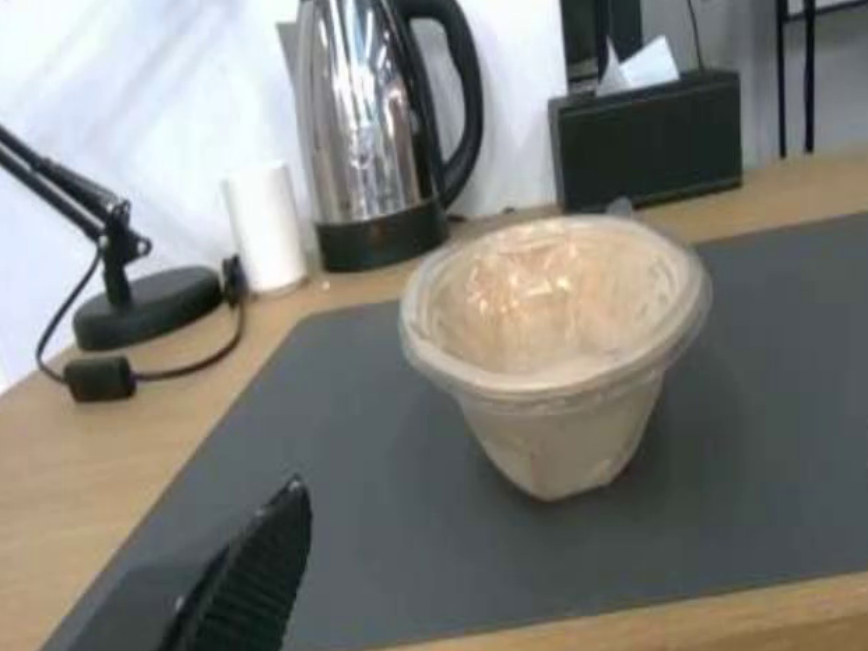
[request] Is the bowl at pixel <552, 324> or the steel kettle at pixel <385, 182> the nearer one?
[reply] bowl
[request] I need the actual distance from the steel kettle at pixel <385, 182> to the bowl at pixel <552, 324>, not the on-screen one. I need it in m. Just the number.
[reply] 0.379
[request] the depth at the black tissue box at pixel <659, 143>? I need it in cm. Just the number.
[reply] 72.4
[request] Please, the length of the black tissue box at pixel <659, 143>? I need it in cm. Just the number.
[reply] 20.4
